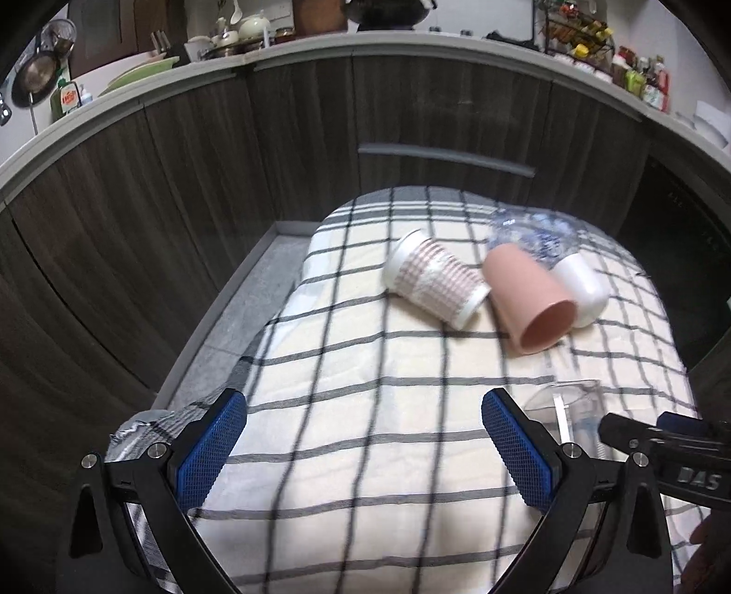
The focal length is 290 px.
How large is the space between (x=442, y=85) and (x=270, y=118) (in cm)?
58.1

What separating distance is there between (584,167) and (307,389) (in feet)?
3.305

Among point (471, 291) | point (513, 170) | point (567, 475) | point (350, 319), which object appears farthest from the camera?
point (513, 170)

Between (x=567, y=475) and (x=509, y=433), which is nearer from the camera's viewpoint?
(x=567, y=475)

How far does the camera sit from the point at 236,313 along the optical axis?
937 mm

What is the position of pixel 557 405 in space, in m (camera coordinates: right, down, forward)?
(0.178, 0.098, 0.206)

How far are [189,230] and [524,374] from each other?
84.0cm

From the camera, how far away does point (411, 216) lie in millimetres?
423

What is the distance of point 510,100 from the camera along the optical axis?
1.981 ft

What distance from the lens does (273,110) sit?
2.616 ft

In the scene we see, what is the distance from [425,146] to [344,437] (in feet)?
2.825

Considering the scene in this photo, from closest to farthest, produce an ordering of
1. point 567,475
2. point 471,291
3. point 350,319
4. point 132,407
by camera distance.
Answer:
point 567,475, point 471,291, point 350,319, point 132,407

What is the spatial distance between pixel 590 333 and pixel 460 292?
190mm

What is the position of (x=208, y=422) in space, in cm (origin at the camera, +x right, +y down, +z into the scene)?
(-5.2, 4.1, 7.7)

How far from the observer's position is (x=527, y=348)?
0.246 m

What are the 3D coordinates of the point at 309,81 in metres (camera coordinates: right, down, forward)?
(-0.176, -0.687, 0.702)

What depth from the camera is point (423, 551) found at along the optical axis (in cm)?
13.7

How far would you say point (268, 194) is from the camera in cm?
107.0

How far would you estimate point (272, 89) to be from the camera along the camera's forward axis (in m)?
0.735

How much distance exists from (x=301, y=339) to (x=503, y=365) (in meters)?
0.199

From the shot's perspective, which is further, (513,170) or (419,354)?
(513,170)

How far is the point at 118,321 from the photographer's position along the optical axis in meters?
0.481

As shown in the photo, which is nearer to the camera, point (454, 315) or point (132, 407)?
point (454, 315)
